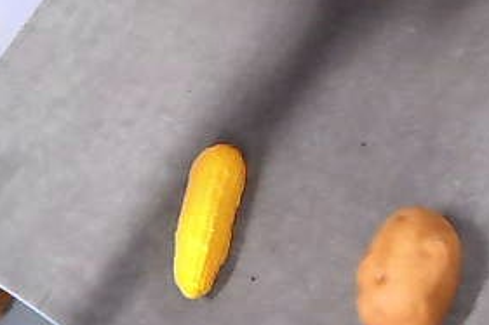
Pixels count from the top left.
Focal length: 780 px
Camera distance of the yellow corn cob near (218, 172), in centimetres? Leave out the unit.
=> 64.9
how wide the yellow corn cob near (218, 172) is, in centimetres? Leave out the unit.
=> 4.4
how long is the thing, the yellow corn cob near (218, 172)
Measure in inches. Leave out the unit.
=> 5.2
